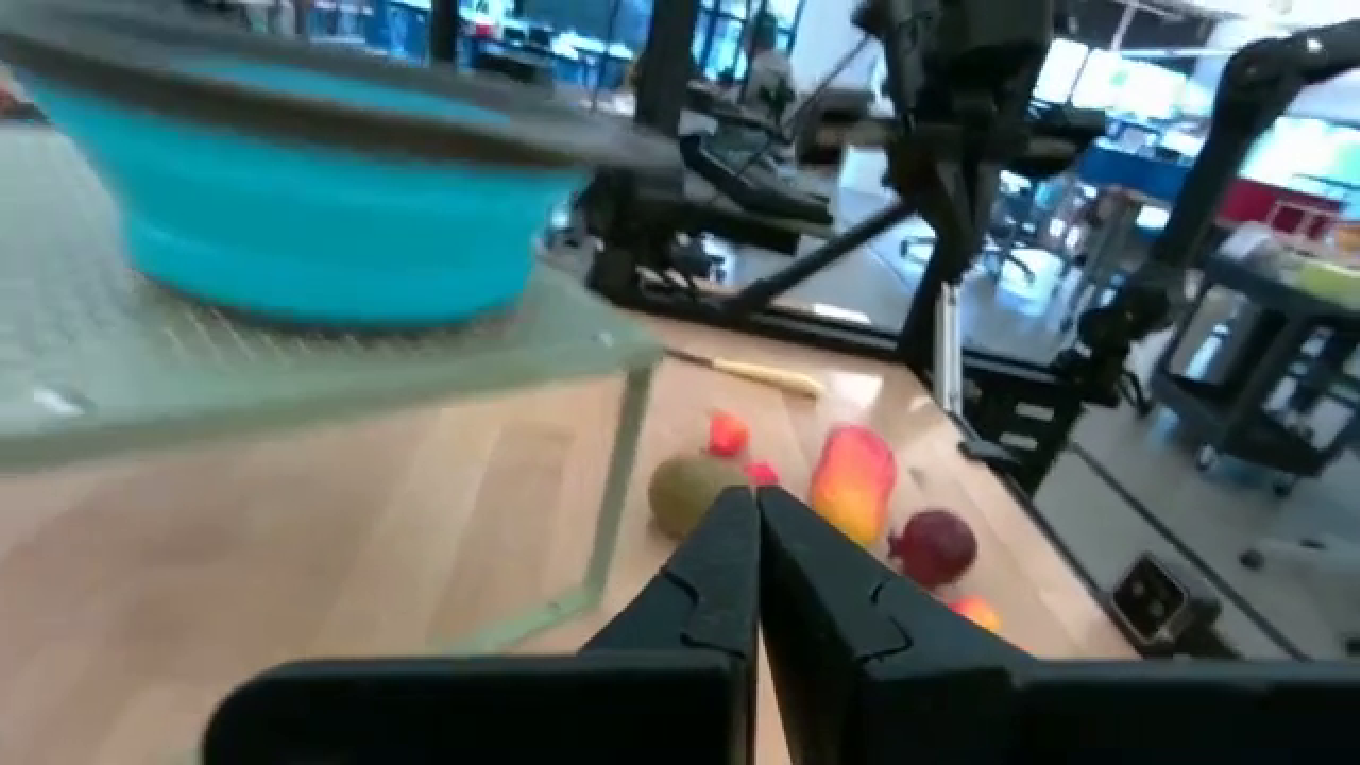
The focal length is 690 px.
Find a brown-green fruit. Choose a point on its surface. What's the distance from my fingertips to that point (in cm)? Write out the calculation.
Where the fingertips would meet: pixel (748, 509), depth ≈ 11.0 cm
Brown-green fruit: pixel (691, 477), depth ≈ 42.0 cm
Forward = object depth - fingertip depth = 42.0 - 11.0 = 31.0 cm
Right of the fingertips ≈ -0.6 cm
Down from the fingertips ≈ 3.4 cm
Straight-line distance = sqrt(forward^2 + right^2 + down^2) = sqrt(31.0^2 + (-0.6)^2 + 3.4^2) = 31.2 cm
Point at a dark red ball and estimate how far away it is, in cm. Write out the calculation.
Location: (931, 551)
Edge pixels: (910, 518), (959, 577)
Apparent span = sqrt((959 - 910)^2 + (577 - 518)^2) = 77 px
Real span ≈ 4.5 cm
Depth = focal length * real span / apparent span = 690 * 4.5 / 77 = 40.3 cm
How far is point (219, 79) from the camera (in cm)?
16.4
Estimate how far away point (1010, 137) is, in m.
0.395
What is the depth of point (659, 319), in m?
0.776
